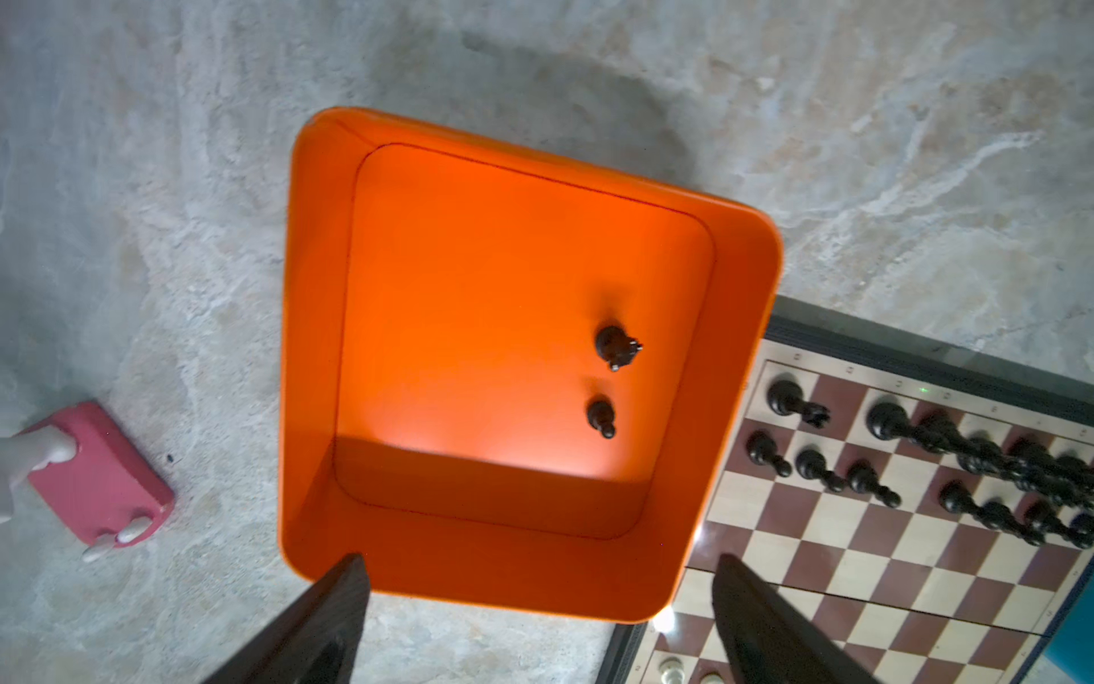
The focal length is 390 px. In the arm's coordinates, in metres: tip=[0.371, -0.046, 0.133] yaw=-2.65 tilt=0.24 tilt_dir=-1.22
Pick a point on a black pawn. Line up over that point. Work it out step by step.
Black pawn: at (761, 447)
Going straight down, the gripper lands at: (528, 395)
Offset right in the picture ≈ 0.125 m
Offset up in the picture ≈ -0.024 m
Picture right, in the arm's axes = (cos(yaw), sin(yaw)) = (cos(-2.65), sin(-2.65)) = (-0.882, -0.472)
Picture up, in the arm's axes = (-sin(yaw), cos(yaw)) = (0.472, -0.882)
Move = offset right × picture right + offset up × picture up = 0.125 × (-0.882, -0.472) + (-0.024) × (0.472, -0.882) = (-0.122, -0.038) m
Target = tip + move = (0.371, -0.046) + (-0.122, -0.038) = (0.249, -0.084) m
Distance to move = √((-0.122)² + (-0.038)²) = 0.128 m
Lined up before the move (within 0.02 m)? 0.128 ≥ 0.02, so no
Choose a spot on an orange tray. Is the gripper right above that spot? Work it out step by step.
Orange tray: at (473, 250)
Going straight down, the gripper lands at: (528, 395)
Offset right in the picture ≈ -0.027 m
Offset up in the picture ≈ 0.072 m
Picture right, in the arm's axes = (cos(yaw), sin(yaw)) = (cos(-2.65), sin(-2.65)) = (-0.882, -0.472)
Picture up, in the arm's axes = (-sin(yaw), cos(yaw)) = (0.472, -0.882)
Move = offset right × picture right + offset up × picture up = -0.027 × (-0.882, -0.472) + 0.072 × (0.472, -0.882) = (0.058, -0.051) m
Target = tip + move = (0.371, -0.046) + (0.058, -0.051) = (0.429, -0.097) m
Distance to move = √(0.058² + (-0.051)²) = 0.077 m
Lined up (within 0.02 m)? 0.077 ≥ 0.02, so no
